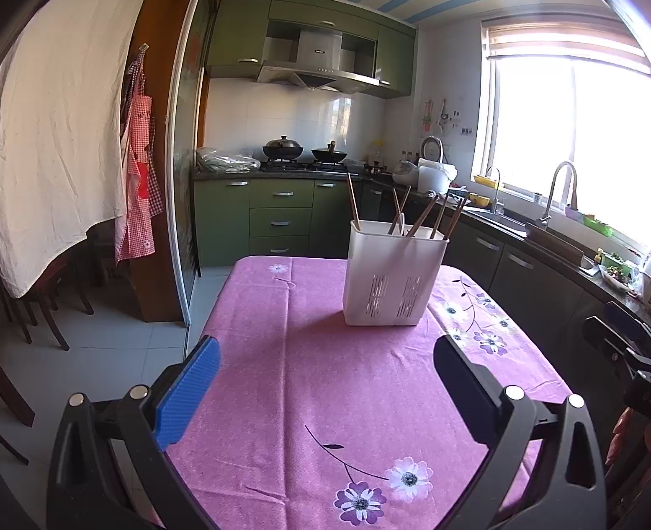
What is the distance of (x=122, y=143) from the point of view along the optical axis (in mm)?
781

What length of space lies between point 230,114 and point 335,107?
0.97 metres

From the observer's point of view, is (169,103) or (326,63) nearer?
(169,103)

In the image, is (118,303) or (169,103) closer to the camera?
(169,103)

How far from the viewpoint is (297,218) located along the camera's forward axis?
191.9 cm

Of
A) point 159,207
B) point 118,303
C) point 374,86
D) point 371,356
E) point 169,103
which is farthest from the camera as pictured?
point 374,86

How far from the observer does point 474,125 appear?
143.7 cm

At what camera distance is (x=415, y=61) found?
1.71 metres

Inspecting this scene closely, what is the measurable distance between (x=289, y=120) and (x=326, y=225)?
3.399 feet

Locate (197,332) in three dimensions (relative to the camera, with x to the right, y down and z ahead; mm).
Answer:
(-731, 383, 1311)

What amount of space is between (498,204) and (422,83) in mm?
1380

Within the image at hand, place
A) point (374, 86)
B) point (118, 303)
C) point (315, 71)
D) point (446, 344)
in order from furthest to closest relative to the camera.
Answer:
point (374, 86) → point (315, 71) → point (118, 303) → point (446, 344)

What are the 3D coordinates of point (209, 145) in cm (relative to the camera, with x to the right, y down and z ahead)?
(-100.0, -102.8, 188.3)

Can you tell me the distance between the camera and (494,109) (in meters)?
1.33

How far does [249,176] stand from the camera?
5.456ft

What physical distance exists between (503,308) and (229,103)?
2404mm

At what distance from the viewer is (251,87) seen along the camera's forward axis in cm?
179.2

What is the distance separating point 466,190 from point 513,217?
1.167 feet

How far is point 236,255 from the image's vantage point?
6.229 feet

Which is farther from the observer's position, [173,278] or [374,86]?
[374,86]

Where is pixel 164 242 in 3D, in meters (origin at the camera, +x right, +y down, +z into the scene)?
(-0.799, -0.114, 1.096)

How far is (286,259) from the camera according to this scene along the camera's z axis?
61.2cm

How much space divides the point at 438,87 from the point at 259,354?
2.34m
